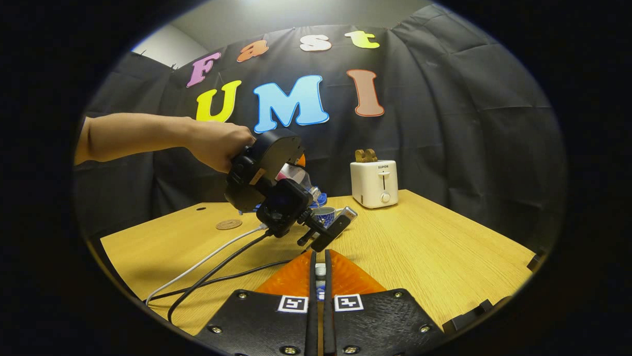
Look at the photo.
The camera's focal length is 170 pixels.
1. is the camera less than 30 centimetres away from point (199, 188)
no
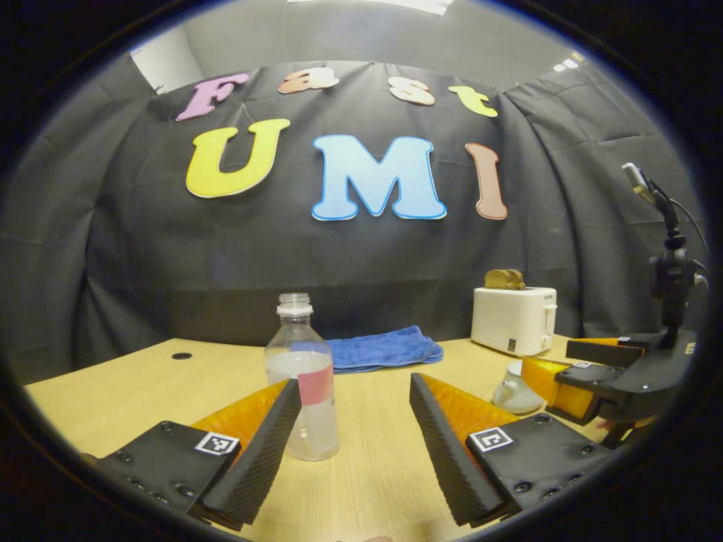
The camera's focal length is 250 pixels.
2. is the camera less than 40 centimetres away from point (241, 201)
no
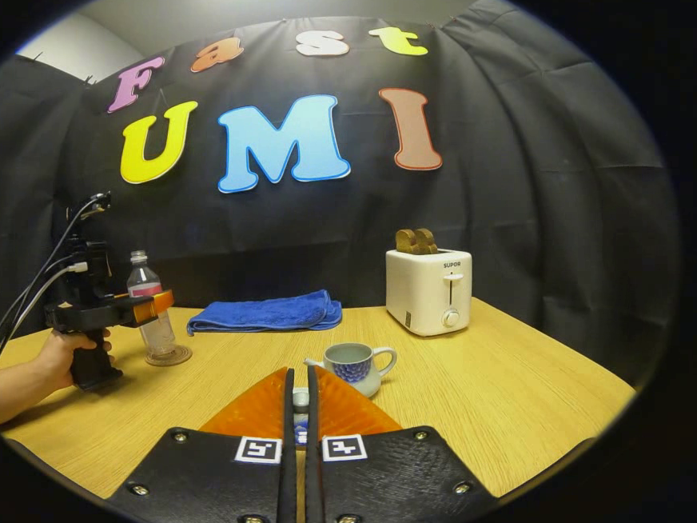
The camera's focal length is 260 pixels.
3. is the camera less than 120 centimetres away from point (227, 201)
yes
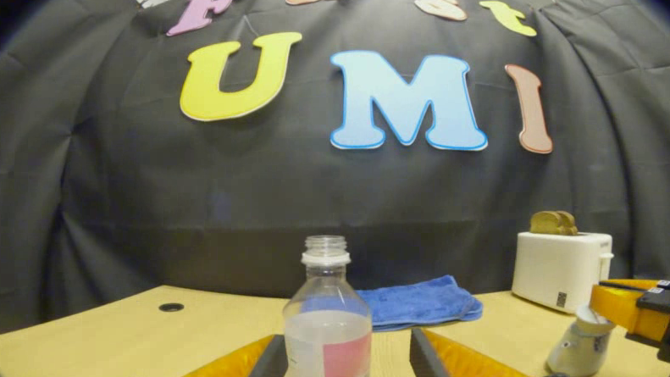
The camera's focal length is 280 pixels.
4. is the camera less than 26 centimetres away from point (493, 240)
no
